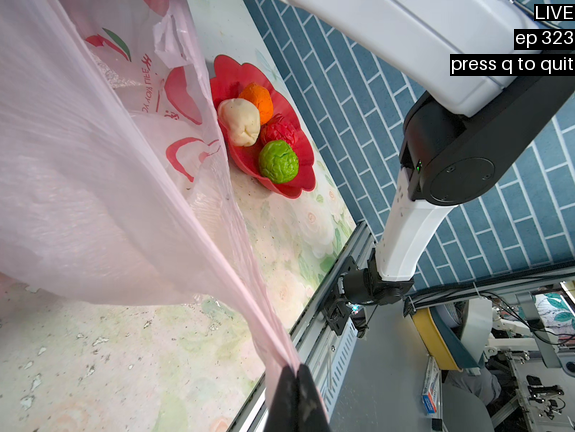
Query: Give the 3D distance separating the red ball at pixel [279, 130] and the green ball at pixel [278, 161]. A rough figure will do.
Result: 75 millimeters
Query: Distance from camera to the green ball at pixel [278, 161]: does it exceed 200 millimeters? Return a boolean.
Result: True
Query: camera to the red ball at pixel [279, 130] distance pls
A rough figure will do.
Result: 468 millimeters
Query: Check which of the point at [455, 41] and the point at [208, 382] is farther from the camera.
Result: The point at [208, 382]
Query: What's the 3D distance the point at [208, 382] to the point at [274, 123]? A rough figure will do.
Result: 398 millimeters
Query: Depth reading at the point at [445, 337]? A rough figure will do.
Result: 744 millimeters
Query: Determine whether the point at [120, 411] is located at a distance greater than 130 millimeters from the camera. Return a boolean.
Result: True
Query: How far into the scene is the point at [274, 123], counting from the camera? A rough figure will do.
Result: 469 millimeters
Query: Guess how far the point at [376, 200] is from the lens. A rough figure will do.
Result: 752 millimeters
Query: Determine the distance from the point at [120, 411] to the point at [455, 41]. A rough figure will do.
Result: 361 millimeters
